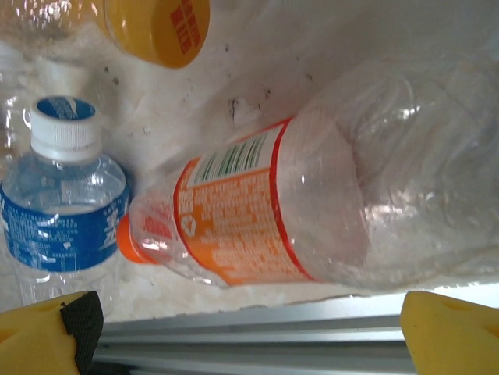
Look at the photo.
Input: Copying the photo's arrangement of the blue-label bottle at column 63, row 219 and the orange-capped bottle at column 257, row 212 onto a shelf, which side would the blue-label bottle at column 63, row 219 occupy, right or left?
Output: Left.
Input: To push the blue-label bottle at column 63, row 219 off the farther of the photo's left and right edges, which side of it do I poke, left or right?
Output: Left.
